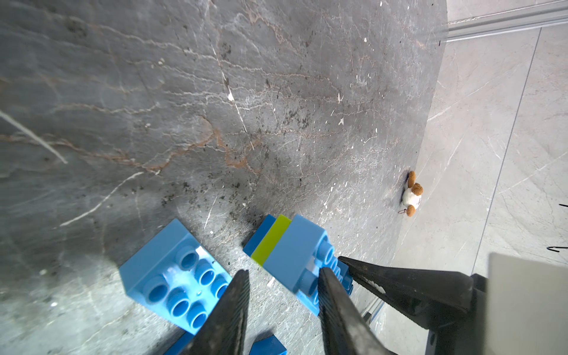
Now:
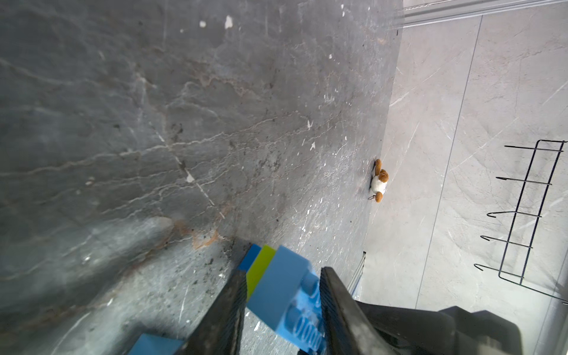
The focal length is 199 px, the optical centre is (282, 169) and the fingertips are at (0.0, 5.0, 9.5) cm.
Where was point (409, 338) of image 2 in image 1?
[426, 294]
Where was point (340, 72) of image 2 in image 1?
[374, 59]
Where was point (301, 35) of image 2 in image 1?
[338, 8]
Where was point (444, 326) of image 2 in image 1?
[462, 282]
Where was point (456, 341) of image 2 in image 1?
[474, 296]
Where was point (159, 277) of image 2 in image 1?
[195, 173]
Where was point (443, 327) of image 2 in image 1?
[460, 283]
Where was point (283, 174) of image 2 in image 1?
[310, 135]
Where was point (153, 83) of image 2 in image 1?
[215, 4]
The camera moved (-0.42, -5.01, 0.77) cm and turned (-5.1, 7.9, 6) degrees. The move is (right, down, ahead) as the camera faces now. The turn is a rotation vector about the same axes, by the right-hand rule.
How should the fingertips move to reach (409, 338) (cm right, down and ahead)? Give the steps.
In image 1: (426, 294)
Lens distortion: small
Without the rotation = (426, 294) rotated by (5.1, -7.9, -6) degrees = (392, 249)
Disparity in y = 249 - 338 = -89 px
Pixels from centre = 249 - 169 = 80 px
Depth = (focal length · move down - pixels from centre · move ahead) / disparity = (199 · (-5.01) - 80 · 0.77) / (-89) = (-996.99 - 61.6) / (-89) = -1058.59 / (-89) = 11.9 cm
Right of the camera ≈ 7.6 cm
Down from the camera ≈ 9.5 cm
Offset = (right, down, depth) - fingertips = (7.6, 9.5, 11.9) - (0.0, 5.0, 9.5) = (7.6, 4.5, 2.4) cm
Between the fingers? no
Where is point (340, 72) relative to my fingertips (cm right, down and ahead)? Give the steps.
In image 1: (374, 59)
Lens distortion: small
Without the rotation = (374, 59) rotated by (5.1, -7.9, -6) degrees = (334, 33)
Disparity in y = 33 - 72 = -39 px
Pixels from centre = 33 - 169 = -136 px
Depth = (focal length · move down - pixels from centre · move ahead) / disparity = (199 · (-5.01) - (-136) · 0.77) / (-39) = (-996.99 - (-104.72)) / (-39) = -892.27 / (-39) = 22.9 cm
Right of the camera ≈ 6.6 cm
Down from the camera ≈ -10.5 cm
Offset = (right, down, depth) - fingertips = (6.6, -10.5, 22.9) - (0.0, 5.0, 9.5) = (6.6, -15.5, 13.4) cm
Between the fingers? no
